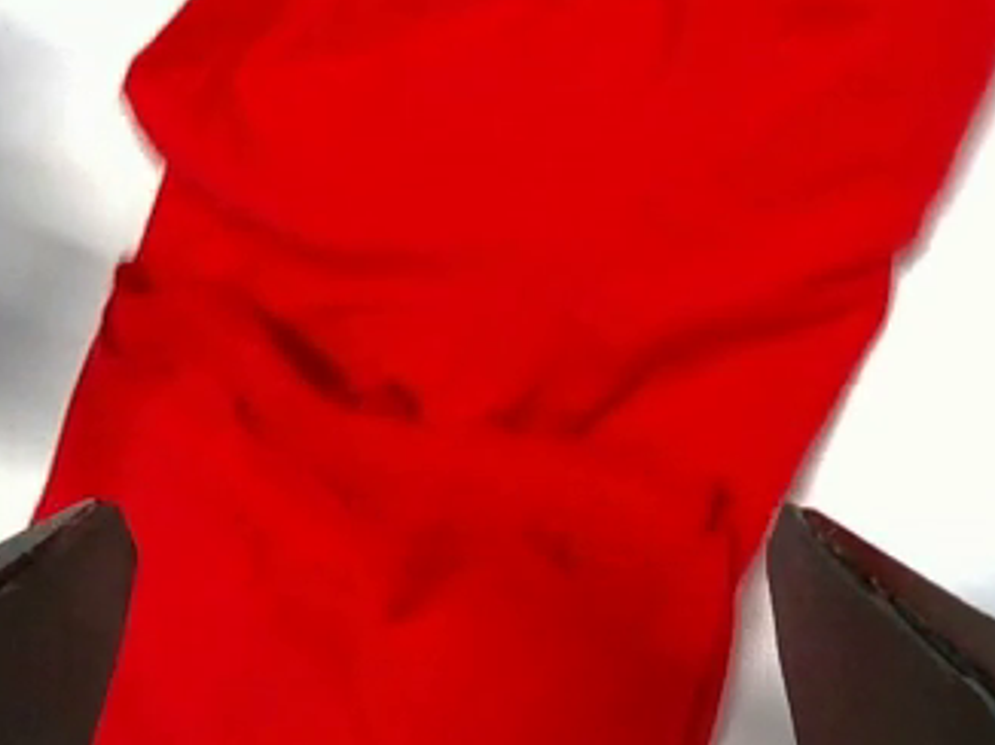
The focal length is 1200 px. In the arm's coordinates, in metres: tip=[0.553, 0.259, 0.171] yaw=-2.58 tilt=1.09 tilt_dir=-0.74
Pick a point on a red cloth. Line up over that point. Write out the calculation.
Red cloth: at (569, 93)
Spot straight below the gripper: (759, 553)
Offset right in the image: about -0.043 m
Offset up in the image: about 0.117 m
Image right, in the arm's axes = (cos(yaw), sin(yaw)) = (cos(-2.58), sin(-2.58)) = (-0.846, -0.533)
Image up, in the arm's axes = (-sin(yaw), cos(yaw)) = (0.533, -0.846)
Move = offset right * image right + offset up * image up = -0.043 * (-0.846, -0.533) + 0.117 * (0.533, -0.846) = (0.099, -0.076) m
New position = tip + move = (0.553, 0.259) + (0.099, -0.076) = (0.652, 0.183) m
Length of the move = sqrt(0.099^2 + (-0.076)^2) = 0.125 m
Already lined up (within 0.02 m)? 0.125 >= 0.02, so no
